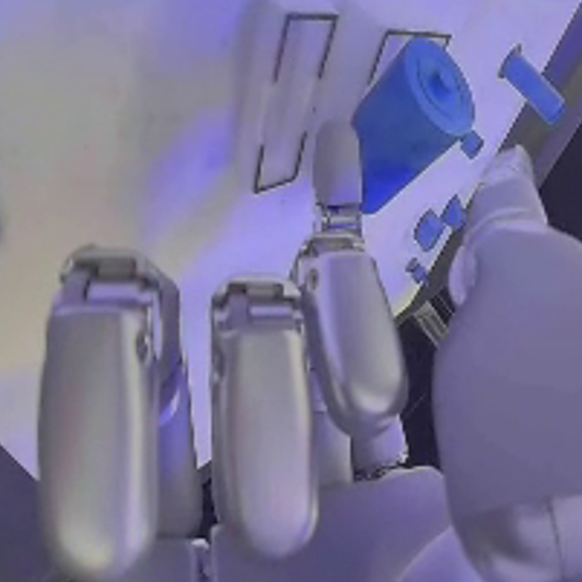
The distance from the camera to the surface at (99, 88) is 0.09 m.
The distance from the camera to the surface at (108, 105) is 0.10 m.
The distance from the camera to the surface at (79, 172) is 0.10 m.
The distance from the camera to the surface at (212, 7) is 0.09 m.
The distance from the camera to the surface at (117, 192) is 0.12 m.
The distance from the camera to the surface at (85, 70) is 0.09 m.
